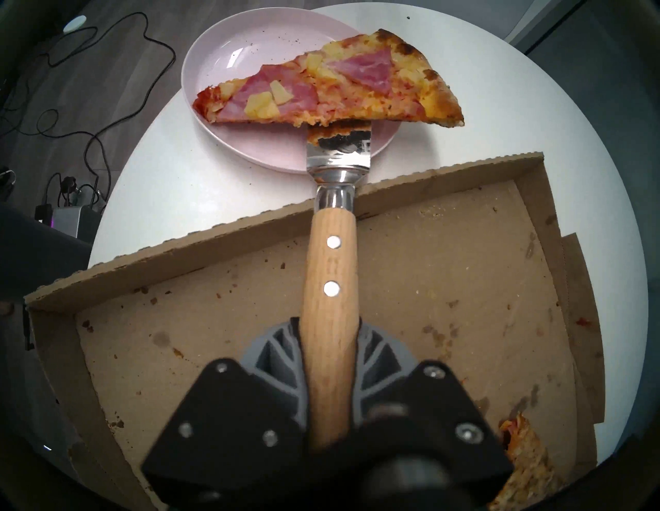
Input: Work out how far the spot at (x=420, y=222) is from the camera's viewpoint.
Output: 20.5 cm
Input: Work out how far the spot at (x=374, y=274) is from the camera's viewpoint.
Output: 18.6 cm
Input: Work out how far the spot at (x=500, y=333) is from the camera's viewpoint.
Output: 20.6 cm
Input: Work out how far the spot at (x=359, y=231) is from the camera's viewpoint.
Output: 19.0 cm
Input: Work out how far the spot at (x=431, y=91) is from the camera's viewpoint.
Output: 17.0 cm
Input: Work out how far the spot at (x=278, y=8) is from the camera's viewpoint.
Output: 19.7 cm
